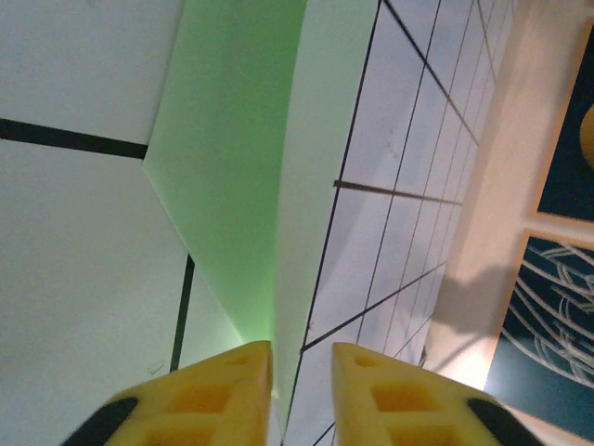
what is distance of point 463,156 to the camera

Roughly 20.3 in.

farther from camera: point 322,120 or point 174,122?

Point 322,120.

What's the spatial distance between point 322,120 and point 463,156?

Roughly 16.2 in.

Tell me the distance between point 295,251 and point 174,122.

Roughly 3.7 in.

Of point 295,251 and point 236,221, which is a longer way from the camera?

Point 295,251.

